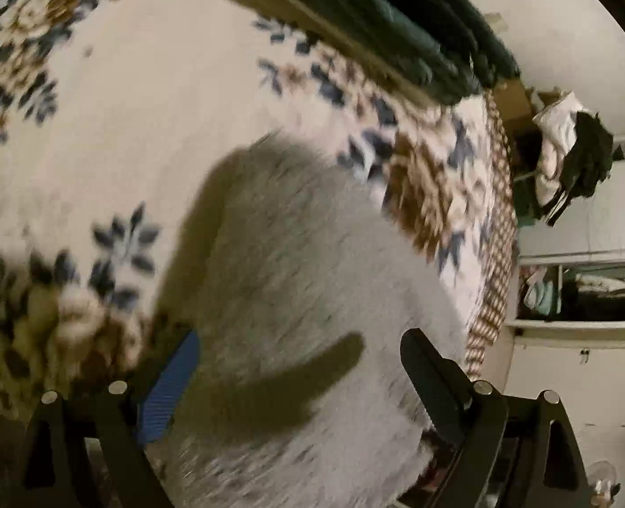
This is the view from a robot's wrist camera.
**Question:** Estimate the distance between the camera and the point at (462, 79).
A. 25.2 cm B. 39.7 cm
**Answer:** A

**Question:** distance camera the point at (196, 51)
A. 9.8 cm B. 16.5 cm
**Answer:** B

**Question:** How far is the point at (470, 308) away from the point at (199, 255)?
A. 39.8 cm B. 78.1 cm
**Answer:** A

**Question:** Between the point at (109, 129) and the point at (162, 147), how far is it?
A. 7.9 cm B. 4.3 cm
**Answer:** B

